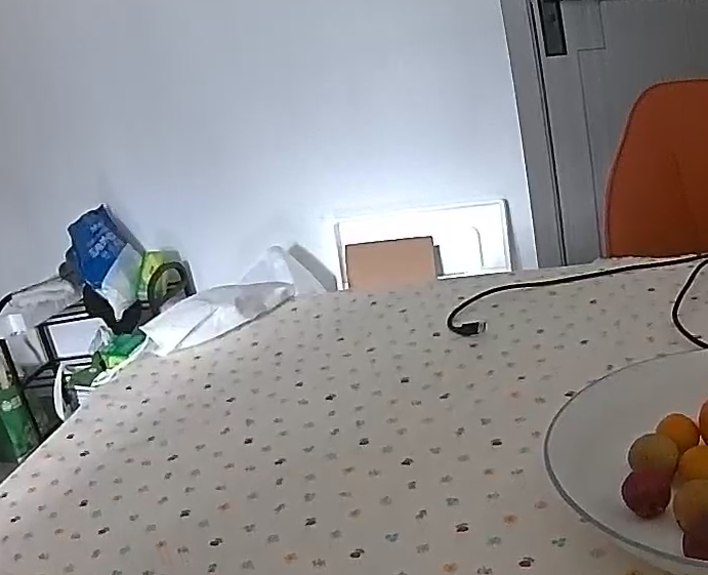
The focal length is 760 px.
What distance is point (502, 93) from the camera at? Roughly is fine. 73 inches
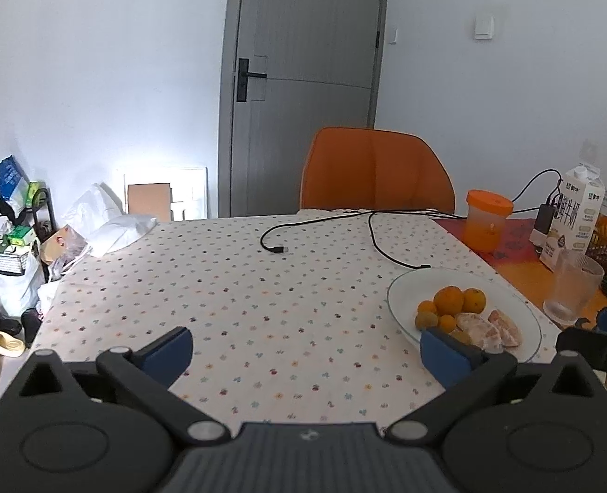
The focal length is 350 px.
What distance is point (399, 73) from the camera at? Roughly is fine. 63 inches
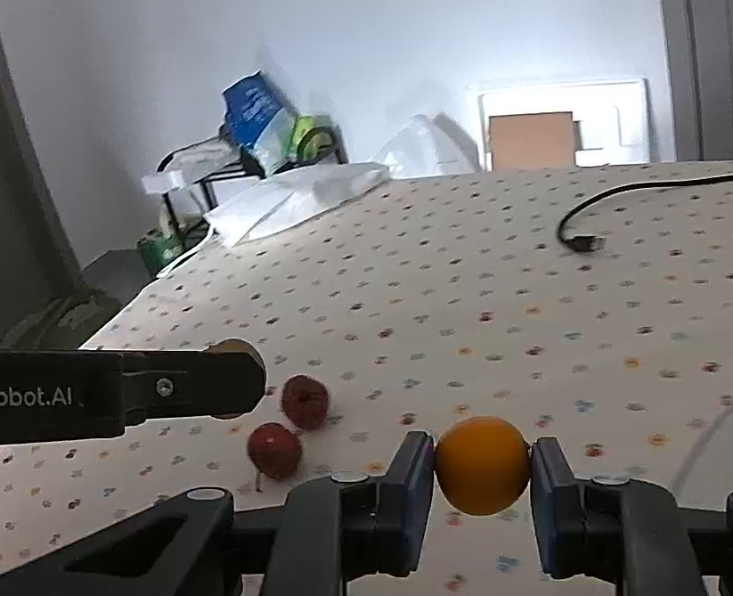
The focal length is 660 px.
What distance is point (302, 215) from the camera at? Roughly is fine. 22 inches
